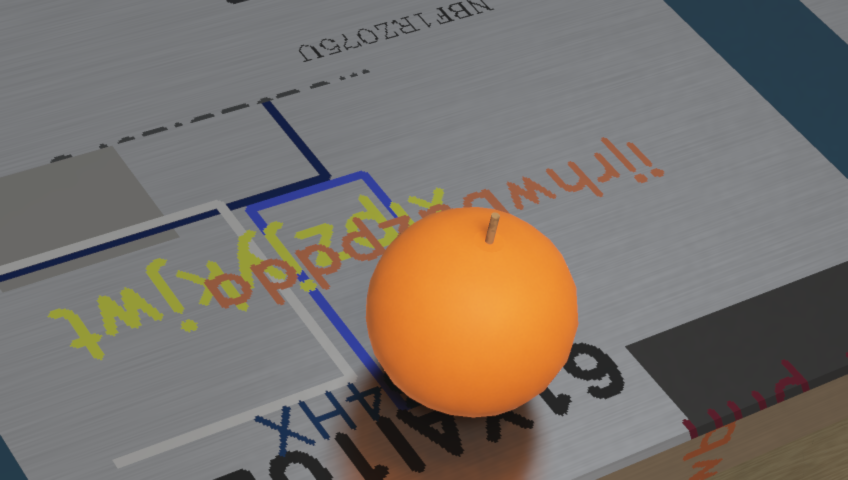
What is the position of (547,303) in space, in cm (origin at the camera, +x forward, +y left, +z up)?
(61.3, -3.5, -1.8)

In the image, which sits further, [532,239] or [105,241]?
[105,241]

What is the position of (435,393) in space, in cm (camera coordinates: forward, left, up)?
(61.7, -0.3, -4.4)

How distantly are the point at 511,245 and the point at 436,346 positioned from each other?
37 millimetres

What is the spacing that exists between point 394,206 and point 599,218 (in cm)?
6.9

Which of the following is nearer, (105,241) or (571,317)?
(571,317)

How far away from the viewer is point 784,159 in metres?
0.755

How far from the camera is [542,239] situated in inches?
24.68

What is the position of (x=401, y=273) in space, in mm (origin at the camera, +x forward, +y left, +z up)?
(615, 6, -10)

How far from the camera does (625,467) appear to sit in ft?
2.106

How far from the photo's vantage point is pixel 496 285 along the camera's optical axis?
607 millimetres

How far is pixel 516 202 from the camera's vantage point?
717 mm

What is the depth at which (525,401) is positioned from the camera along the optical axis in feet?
2.055

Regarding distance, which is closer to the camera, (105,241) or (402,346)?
(402,346)

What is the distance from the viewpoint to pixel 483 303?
60.5 cm

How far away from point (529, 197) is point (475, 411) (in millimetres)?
118

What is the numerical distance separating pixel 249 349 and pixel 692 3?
0.840ft

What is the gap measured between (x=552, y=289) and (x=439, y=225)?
0.038 meters

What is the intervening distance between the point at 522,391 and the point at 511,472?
2.7 cm

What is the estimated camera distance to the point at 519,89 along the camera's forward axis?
2.494 feet

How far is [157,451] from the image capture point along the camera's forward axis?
615mm
